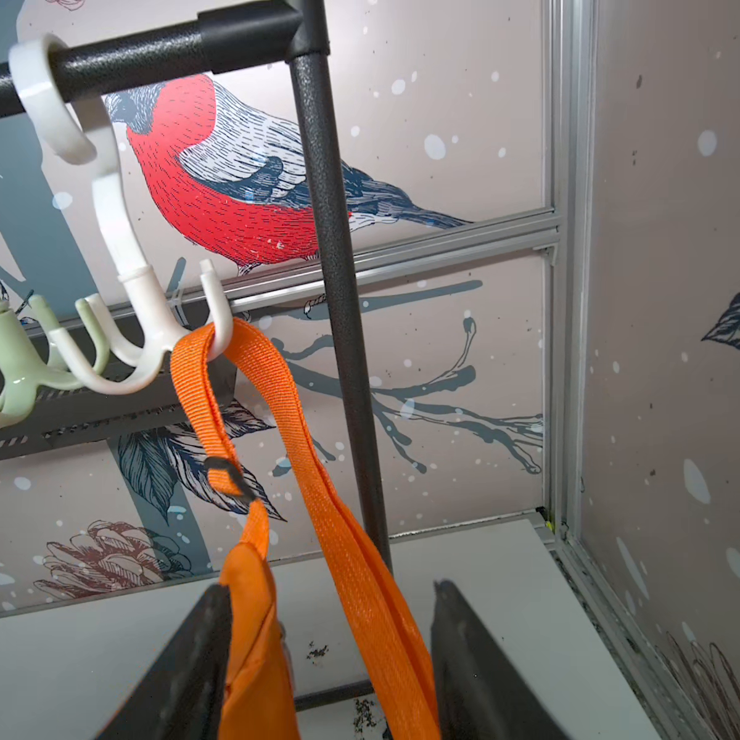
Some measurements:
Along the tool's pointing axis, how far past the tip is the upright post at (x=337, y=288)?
13.0 cm
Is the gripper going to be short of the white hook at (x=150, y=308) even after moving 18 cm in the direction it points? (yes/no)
no
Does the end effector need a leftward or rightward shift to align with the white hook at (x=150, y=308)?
left
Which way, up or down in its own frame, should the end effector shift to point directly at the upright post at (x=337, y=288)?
up
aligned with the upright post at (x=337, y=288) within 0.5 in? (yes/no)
no
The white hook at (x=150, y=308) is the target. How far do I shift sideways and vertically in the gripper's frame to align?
8.2 cm to the left, 2.6 cm up
